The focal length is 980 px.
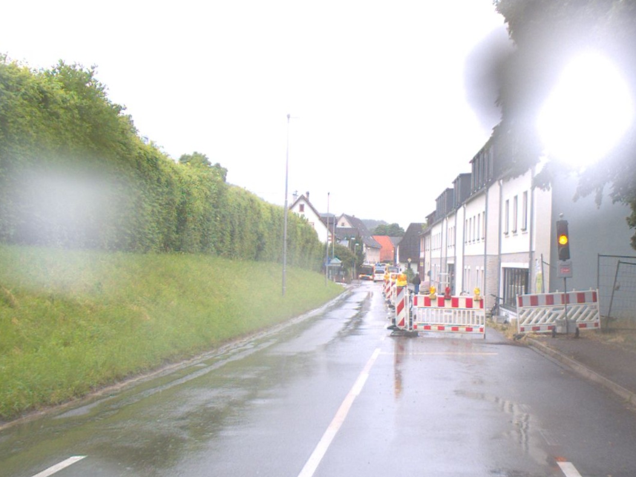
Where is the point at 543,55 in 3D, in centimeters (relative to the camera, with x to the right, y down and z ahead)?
(373, -288, 1601)

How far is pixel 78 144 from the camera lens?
25290 mm

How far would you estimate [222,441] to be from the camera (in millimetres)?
9298

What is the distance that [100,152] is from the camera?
26.4 m

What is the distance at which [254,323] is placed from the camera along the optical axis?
2807 centimetres

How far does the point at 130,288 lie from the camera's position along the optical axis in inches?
846

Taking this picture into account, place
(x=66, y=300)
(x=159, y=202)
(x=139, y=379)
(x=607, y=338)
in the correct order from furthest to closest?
(x=159, y=202) > (x=607, y=338) > (x=66, y=300) > (x=139, y=379)

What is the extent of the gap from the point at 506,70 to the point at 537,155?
9.12 ft

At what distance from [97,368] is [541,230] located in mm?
21300

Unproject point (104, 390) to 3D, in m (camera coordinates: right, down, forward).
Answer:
(-2.96, 2.03, 13.93)

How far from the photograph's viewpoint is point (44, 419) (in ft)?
38.1

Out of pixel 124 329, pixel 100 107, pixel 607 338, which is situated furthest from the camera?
pixel 100 107

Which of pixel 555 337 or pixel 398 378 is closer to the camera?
pixel 555 337

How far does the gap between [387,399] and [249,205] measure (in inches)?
1070

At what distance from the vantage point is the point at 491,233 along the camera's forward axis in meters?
47.2

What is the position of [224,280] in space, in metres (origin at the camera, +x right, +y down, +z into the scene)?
(-3.09, 1.34, 32.82)

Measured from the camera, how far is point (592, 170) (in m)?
23.7

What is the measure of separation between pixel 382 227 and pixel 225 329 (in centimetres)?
549

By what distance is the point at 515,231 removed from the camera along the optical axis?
124 feet

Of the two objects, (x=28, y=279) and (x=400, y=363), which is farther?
(x=400, y=363)

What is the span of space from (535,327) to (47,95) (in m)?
12.8

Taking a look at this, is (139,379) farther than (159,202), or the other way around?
(159,202)

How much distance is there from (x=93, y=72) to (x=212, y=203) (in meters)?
18.4
